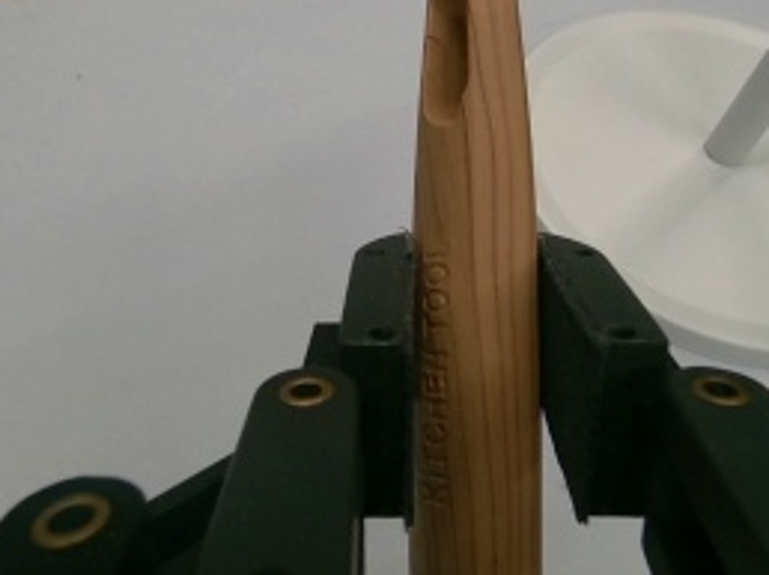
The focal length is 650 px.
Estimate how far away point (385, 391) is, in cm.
7.6
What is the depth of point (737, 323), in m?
0.25
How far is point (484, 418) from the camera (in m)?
0.09
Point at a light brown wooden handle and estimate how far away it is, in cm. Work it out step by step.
Position in the image: (469, 266)
Endpoints: (418, 278), (535, 278)
Apparent span = 535 - 418 = 117 px
Physical span ≈ 1.6 cm
Distance = focal length × physical span / apparent span = 650 × 1.6 / 117 = 8.9 cm
